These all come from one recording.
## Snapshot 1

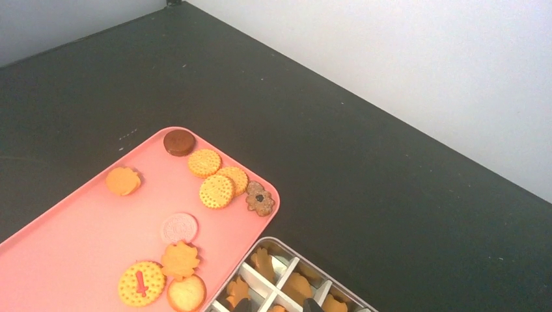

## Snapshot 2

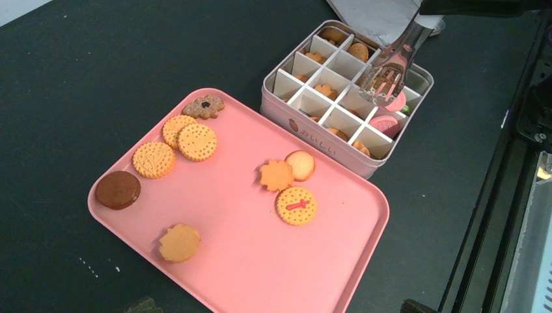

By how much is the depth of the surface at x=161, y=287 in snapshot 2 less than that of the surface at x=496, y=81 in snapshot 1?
167 millimeters
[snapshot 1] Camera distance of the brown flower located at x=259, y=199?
About 393 millimeters
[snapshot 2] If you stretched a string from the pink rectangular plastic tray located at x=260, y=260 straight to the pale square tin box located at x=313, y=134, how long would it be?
About 162 millimeters
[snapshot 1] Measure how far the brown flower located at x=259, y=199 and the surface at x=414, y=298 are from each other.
About 237 millimeters
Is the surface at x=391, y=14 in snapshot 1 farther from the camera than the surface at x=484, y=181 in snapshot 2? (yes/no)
Yes
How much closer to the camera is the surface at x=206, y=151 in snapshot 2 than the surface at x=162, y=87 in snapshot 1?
165 millimeters
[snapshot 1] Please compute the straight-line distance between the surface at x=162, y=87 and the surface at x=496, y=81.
About 572 millimeters
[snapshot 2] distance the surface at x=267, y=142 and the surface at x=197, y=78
About 148 millimeters
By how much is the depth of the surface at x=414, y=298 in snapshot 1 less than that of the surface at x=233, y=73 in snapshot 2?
73 millimeters
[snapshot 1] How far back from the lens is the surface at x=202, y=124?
About 473 millimeters
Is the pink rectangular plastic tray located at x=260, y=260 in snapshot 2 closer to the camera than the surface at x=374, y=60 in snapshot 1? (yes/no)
Yes
